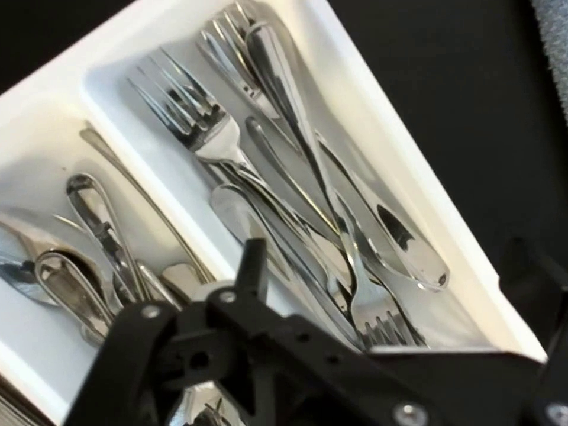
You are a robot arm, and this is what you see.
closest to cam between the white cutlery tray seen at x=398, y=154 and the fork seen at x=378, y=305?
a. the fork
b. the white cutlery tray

b

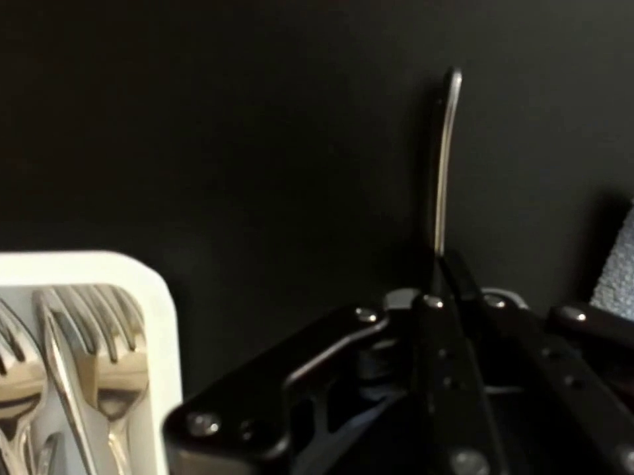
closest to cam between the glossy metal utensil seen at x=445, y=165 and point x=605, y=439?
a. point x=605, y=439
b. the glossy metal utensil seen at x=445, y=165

a

